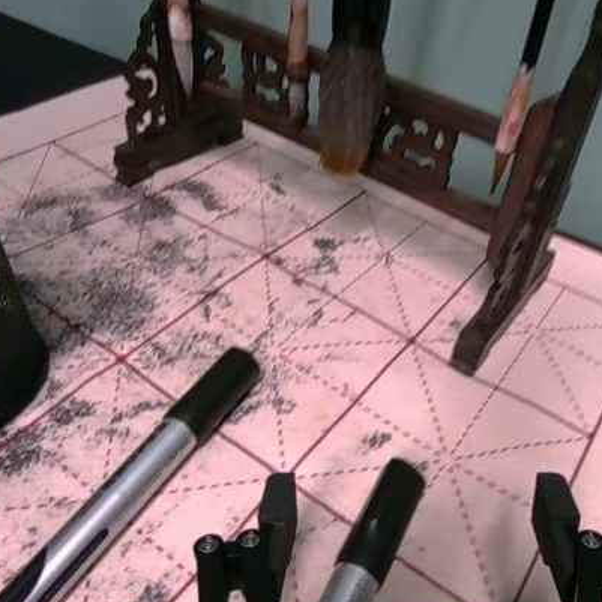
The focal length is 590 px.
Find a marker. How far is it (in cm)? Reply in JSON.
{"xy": [29, 598], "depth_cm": 18.6}
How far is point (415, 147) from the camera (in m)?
0.31
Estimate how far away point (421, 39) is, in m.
0.40
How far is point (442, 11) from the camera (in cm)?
37.8
